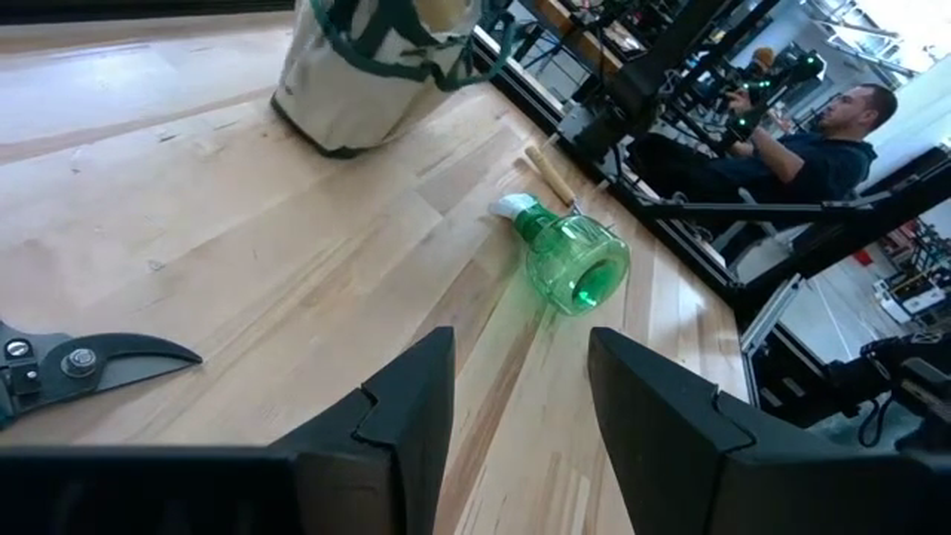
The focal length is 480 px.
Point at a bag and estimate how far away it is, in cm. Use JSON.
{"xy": [375, 69], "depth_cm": 35.5}
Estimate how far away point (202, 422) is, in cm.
23.1
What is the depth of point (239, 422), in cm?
24.1
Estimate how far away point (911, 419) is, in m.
0.77
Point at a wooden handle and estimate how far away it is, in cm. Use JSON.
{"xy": [556, 183], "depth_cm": 65.1}
